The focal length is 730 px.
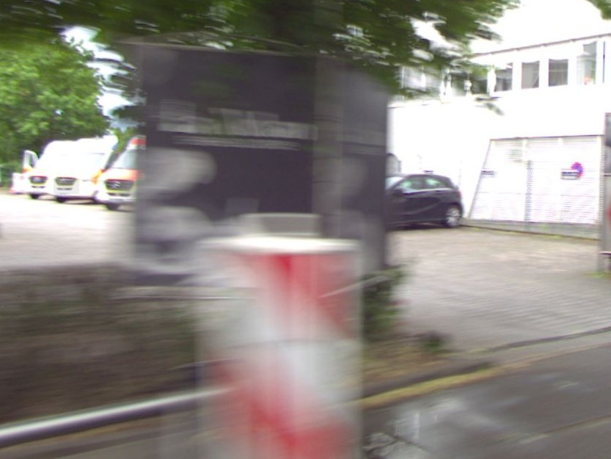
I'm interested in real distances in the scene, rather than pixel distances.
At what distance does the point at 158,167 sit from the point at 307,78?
1085mm

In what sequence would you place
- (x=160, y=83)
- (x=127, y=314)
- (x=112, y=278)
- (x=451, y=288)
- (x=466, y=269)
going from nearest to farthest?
(x=112, y=278)
(x=160, y=83)
(x=127, y=314)
(x=451, y=288)
(x=466, y=269)

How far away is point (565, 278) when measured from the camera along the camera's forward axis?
10343 millimetres

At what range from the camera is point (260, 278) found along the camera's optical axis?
479cm

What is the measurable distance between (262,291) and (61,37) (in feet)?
9.11

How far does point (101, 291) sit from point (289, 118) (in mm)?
1518

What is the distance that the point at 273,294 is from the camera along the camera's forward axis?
477cm

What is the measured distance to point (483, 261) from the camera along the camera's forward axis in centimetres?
1236

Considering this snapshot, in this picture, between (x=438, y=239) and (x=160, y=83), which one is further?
(x=438, y=239)

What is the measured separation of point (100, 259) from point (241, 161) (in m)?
1.03

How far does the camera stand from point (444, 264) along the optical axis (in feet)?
39.1

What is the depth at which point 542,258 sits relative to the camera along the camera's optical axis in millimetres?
12955

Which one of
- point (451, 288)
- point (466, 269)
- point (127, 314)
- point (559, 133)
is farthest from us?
point (559, 133)

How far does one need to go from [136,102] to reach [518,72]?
99.1ft

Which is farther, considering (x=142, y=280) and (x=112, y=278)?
(x=142, y=280)

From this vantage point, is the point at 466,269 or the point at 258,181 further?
the point at 466,269

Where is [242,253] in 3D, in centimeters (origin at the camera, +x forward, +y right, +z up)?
(479, -40, -14)

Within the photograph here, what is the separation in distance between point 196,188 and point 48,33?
2.30 metres

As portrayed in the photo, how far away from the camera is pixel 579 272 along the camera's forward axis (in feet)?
36.5

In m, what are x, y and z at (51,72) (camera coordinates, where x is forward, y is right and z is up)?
(6.65, -2.23, 1.34)

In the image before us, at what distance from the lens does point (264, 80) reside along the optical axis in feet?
15.3

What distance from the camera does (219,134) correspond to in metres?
4.68

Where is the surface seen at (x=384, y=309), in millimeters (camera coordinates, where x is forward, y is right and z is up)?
(7534, 826, -798)
